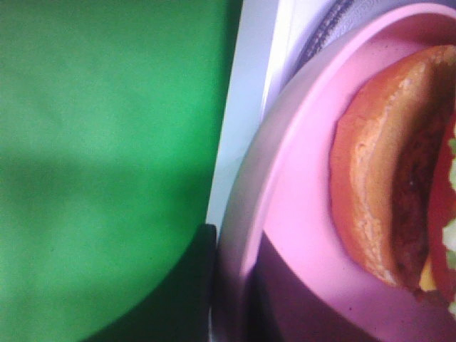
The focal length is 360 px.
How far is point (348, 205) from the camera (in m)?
0.13
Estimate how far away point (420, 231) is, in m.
0.13
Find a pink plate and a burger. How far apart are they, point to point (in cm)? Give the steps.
Pink plate: at (279, 199), depth ≈ 12.9 cm
Burger: at (393, 160), depth ≈ 12.9 cm
Offset in the image plane ≈ 4.3 cm
Depth offset = 12.9 − 12.9 = 0.0 cm
Total distance = √(offset in the image plane² + depth offset²) = √(4.3² + 0.0²) = 4.3 cm
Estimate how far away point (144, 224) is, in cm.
17.7
